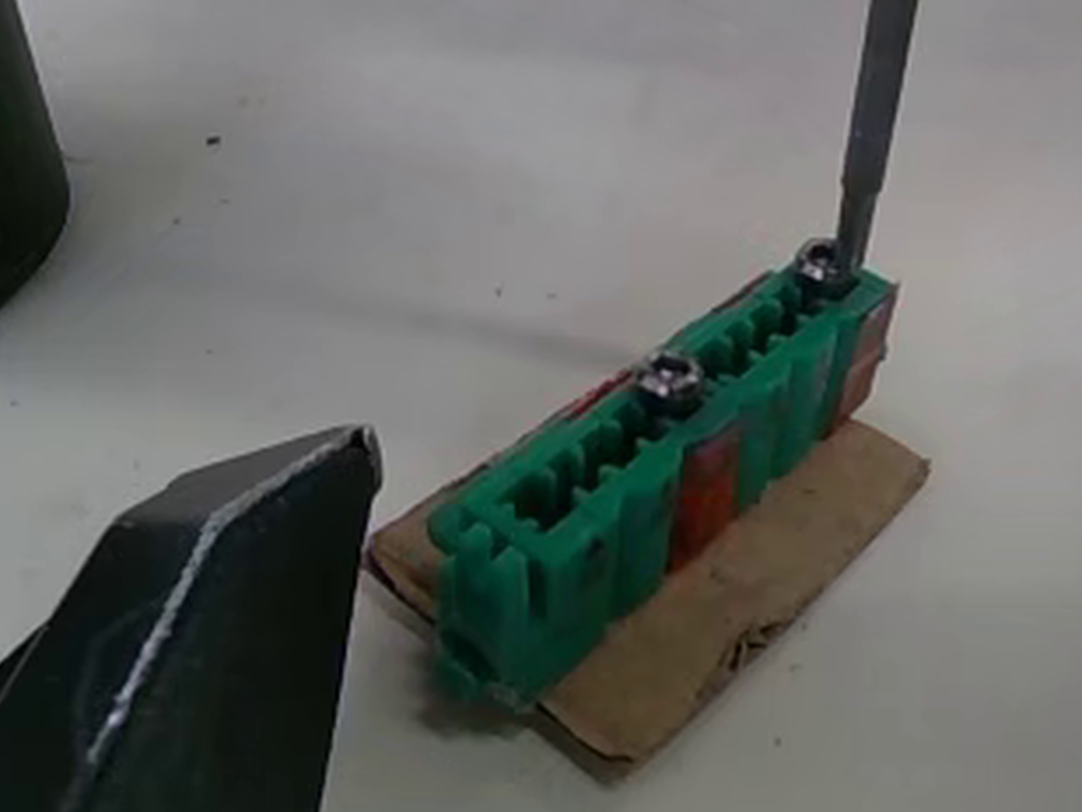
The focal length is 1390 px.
how long the small green terminal block in real life
Use centimeters. Leave out the unit.
4.5

